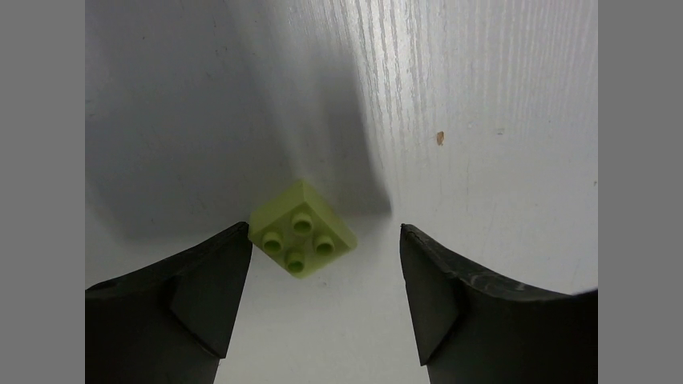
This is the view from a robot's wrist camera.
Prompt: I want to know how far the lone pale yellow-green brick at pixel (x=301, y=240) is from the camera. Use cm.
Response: 13.7

